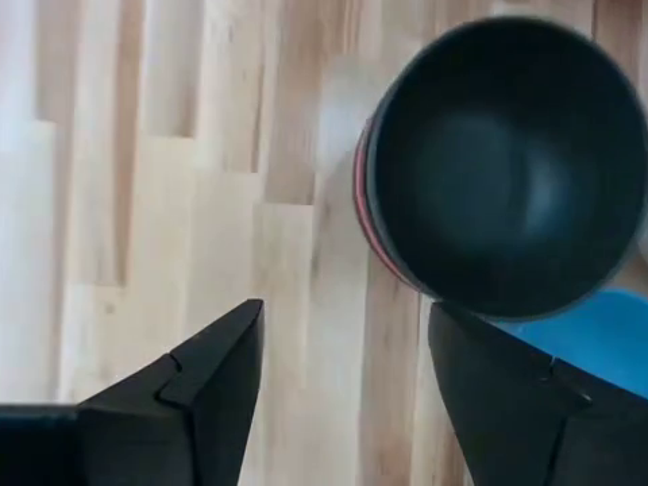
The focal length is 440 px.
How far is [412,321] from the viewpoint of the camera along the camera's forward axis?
34.7cm

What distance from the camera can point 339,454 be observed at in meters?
0.339

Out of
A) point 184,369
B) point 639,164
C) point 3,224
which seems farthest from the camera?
point 3,224

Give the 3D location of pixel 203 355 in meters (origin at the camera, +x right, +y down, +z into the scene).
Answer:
(-0.021, 0.019, 0.075)

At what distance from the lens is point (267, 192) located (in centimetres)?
33.5

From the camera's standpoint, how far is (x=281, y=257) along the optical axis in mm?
335

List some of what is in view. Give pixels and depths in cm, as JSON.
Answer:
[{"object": "light blue bowl", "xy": [610, 353], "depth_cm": 34.2}, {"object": "black bowl", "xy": [508, 149], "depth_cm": 28.2}]

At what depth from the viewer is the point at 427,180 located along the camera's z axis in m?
0.282

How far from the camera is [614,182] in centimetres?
24.7

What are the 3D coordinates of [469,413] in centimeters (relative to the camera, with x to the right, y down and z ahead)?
(2.8, 3.3, 8.5)

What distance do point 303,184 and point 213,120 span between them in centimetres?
8.3

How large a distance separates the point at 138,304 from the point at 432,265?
8.43 inches

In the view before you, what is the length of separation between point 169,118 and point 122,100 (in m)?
0.037

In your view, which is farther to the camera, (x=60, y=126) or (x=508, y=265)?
(x=60, y=126)

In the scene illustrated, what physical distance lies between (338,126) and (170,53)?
0.138 meters

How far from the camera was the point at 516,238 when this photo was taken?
27.8 cm

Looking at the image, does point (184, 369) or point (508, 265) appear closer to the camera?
point (184, 369)

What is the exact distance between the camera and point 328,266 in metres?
0.340
